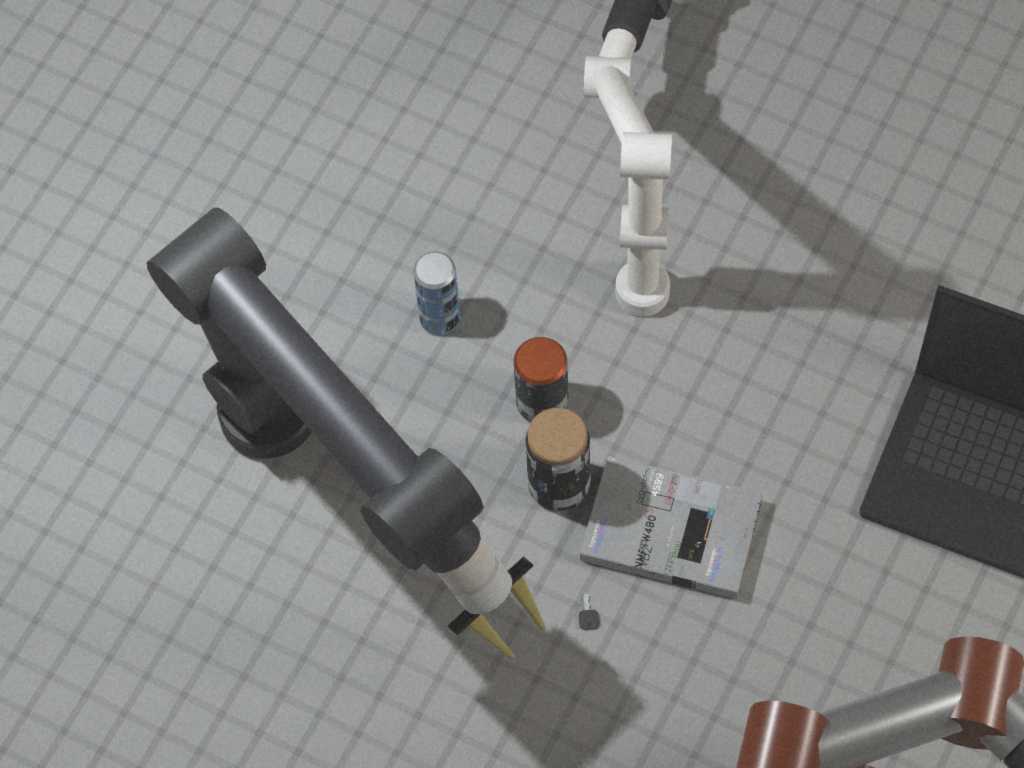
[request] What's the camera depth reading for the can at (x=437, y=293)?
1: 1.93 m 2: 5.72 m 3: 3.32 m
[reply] 3
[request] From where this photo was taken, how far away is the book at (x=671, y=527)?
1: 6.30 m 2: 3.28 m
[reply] 2
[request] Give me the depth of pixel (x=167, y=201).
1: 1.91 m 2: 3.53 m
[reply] 2
